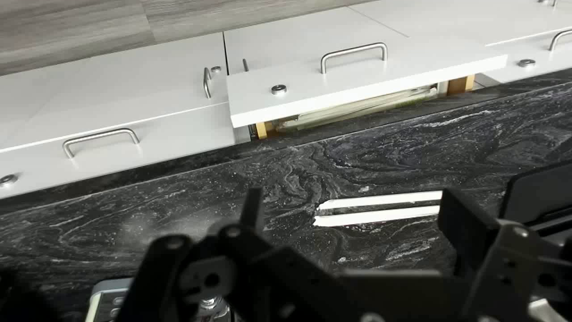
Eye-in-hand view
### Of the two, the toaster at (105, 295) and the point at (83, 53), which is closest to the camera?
toaster at (105, 295)

